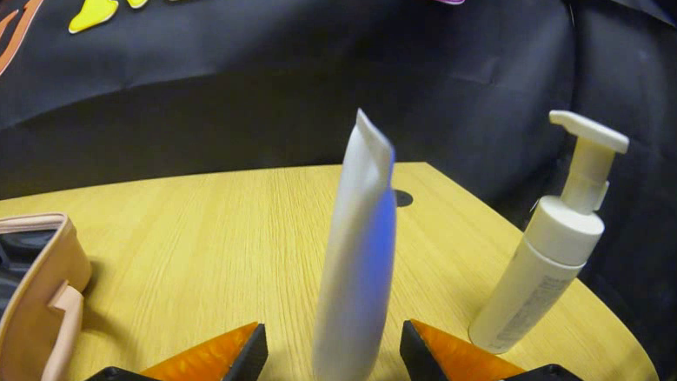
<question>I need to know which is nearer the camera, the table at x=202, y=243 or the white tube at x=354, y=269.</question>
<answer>the white tube</answer>
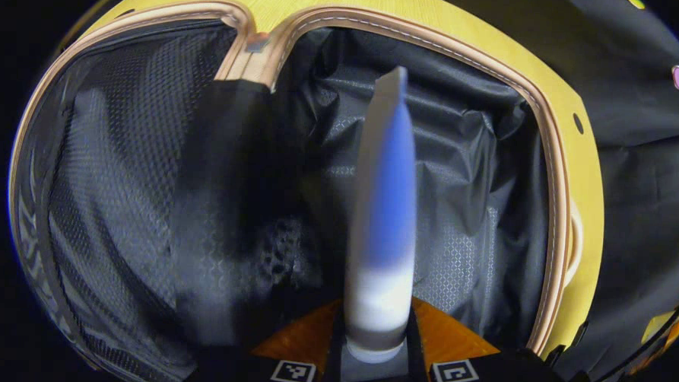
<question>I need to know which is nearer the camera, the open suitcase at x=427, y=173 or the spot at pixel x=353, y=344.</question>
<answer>the spot at pixel x=353, y=344</answer>
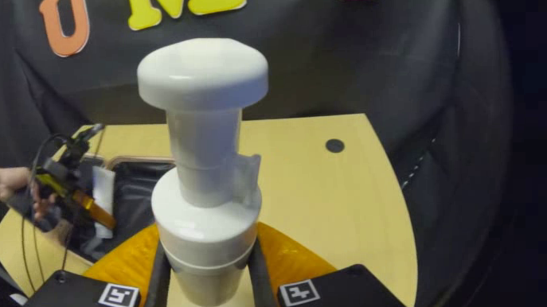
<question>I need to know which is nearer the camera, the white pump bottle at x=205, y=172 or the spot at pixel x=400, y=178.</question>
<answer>the white pump bottle at x=205, y=172</answer>
